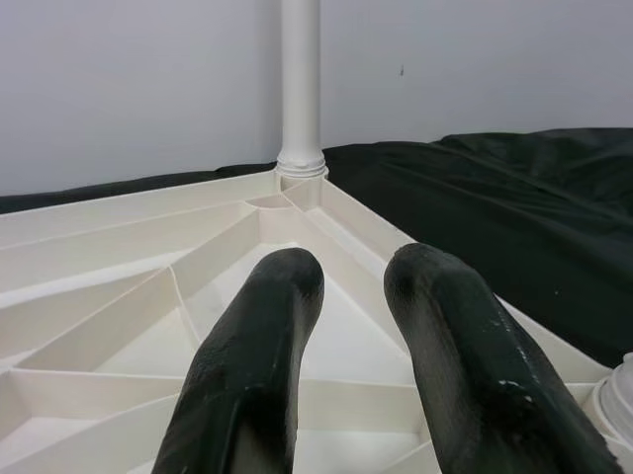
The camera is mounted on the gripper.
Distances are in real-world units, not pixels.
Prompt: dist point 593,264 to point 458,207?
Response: Approximately 0.135 m

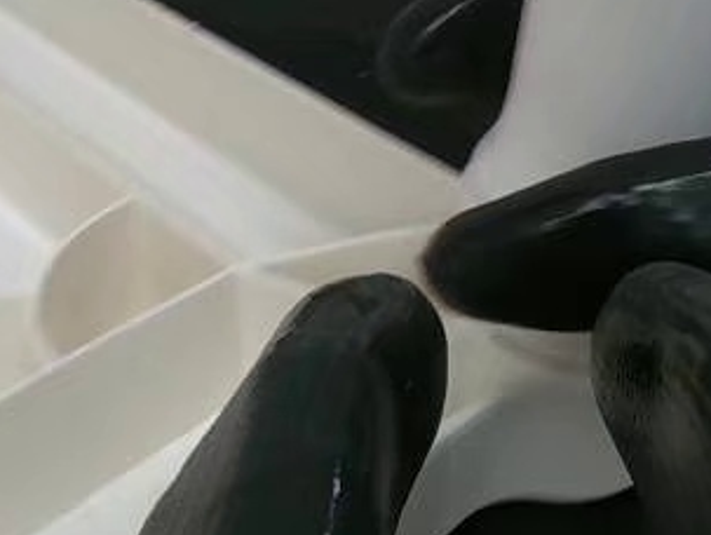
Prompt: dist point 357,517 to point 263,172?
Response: Approximately 0.173 m

